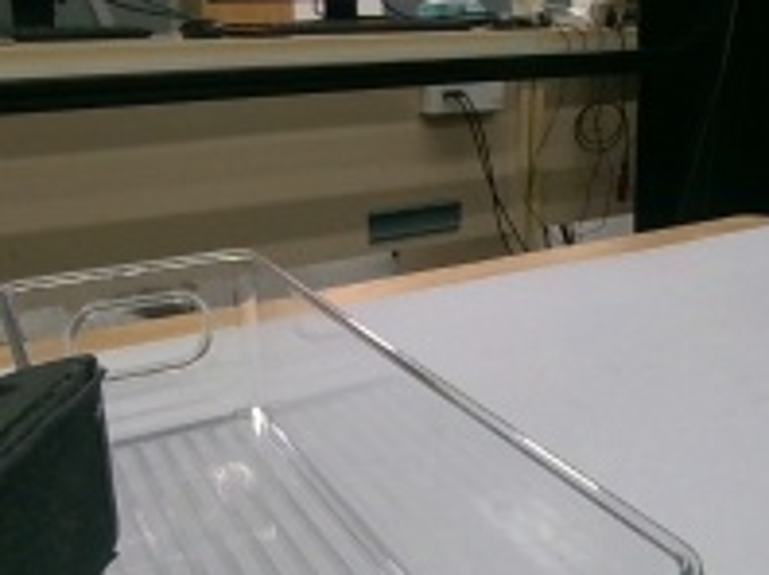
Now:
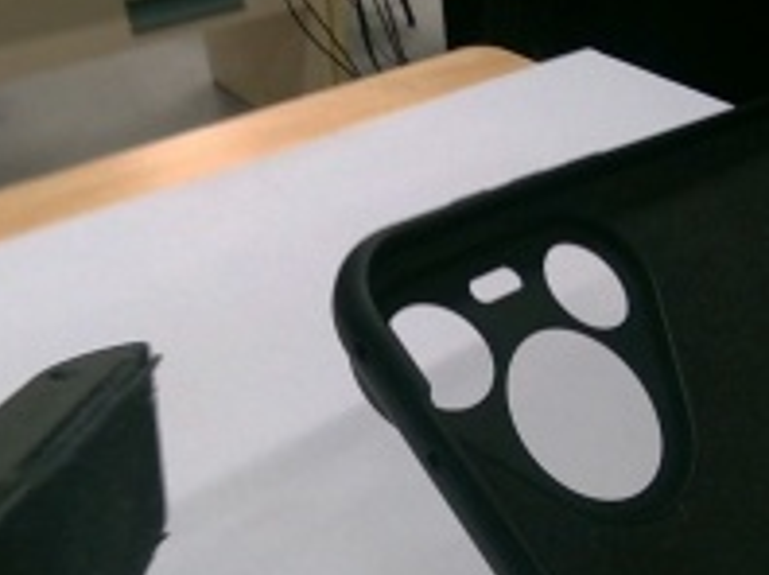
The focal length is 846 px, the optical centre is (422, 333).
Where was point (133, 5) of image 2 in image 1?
[375, 220]
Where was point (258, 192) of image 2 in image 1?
[650, 265]
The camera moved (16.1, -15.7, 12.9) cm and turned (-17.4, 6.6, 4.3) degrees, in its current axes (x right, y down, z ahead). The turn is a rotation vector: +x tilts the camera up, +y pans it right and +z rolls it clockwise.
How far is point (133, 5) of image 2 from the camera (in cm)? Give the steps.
Same point in image 1: (375, 220)
Lens distortion: small
With the camera's turn undone = (375, 220) rotated by (17.4, -6.6, -4.3) degrees = (247, -57)
Parallax in x = 247 − 133 = 114 px
Pixels from centre = 247 − 422 = -175 px
Depth = (focal length × move right − pixels from centre × move ahead) ÷ parallax = (846 × 16.1 − (-175) × 12.9) ÷ 114 = (13620.6 − (-2257.5)) ÷ 114 = 15878.1 ÷ 114 = 139.3 cm
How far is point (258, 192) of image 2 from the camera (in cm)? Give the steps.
Same point in image 1: (650, 265)
Lens distortion: small
With the camera's turn undone = (650, 265) rotated by (17.4, -6.6, -4.3) degrees = (545, -18)
Parallax in x = 545 − 258 = 287 px
Pixels from centre = 545 − 422 = 123 px
Depth = (focal length × move right − pixels from centre × move ahead) ÷ parallax = (846 × 16.1 − 123 × 12.9) ÷ 287 = (13620.6 − 1586.7) ÷ 287 = 12033.9 ÷ 287 = 41.9 cm
